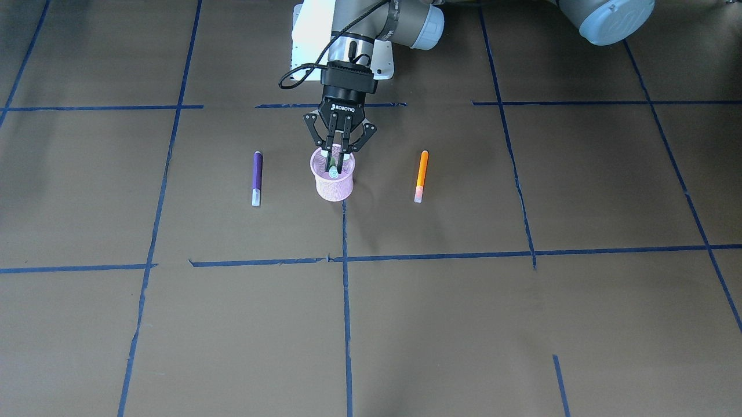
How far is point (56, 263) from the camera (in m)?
0.81
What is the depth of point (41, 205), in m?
0.85
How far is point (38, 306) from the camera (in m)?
0.77
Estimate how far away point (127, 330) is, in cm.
75.9
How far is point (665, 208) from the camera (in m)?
0.92
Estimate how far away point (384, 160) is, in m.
0.94
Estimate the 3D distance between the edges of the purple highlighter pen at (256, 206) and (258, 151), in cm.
13.2
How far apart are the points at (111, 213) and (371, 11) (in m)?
0.67
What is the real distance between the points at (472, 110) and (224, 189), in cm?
62.8
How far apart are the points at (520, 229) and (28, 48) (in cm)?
129.1
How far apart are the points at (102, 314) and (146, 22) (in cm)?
77.3
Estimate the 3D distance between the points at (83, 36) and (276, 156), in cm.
64.6
